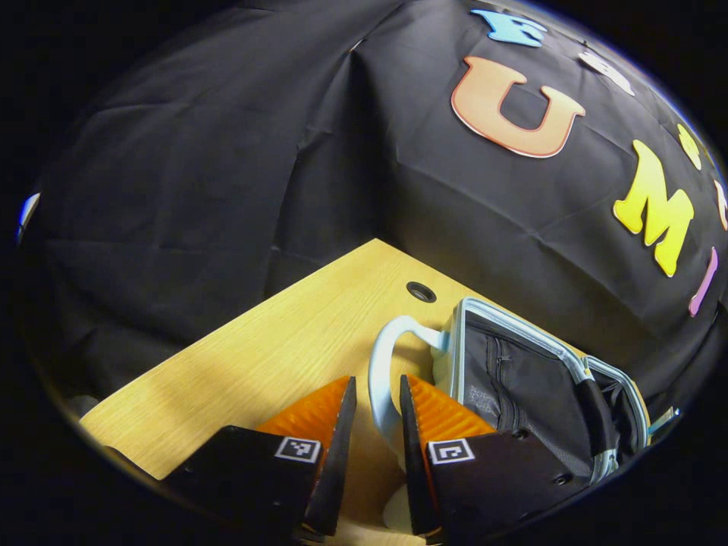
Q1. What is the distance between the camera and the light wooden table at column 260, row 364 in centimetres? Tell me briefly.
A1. Its depth is about 15.6 cm.

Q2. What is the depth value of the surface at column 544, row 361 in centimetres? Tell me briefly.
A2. The camera is 20.5 cm from the surface at column 544, row 361.

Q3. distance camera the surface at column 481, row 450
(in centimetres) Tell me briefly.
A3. The camera is 5.2 cm from the surface at column 481, row 450.

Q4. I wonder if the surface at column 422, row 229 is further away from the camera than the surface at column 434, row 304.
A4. yep

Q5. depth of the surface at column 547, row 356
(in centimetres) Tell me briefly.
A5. Estimated at 21.4 cm.

